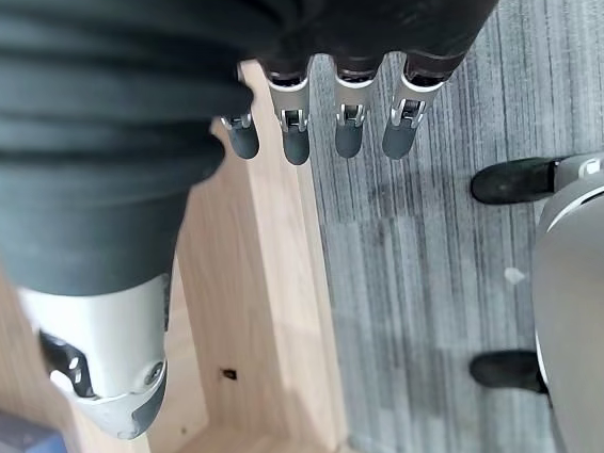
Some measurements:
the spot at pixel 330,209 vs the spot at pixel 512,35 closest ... spot at pixel 512,35
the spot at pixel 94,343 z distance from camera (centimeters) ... 6.3
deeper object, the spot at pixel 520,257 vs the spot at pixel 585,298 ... spot at pixel 520,257
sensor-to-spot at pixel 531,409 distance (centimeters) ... 59.3
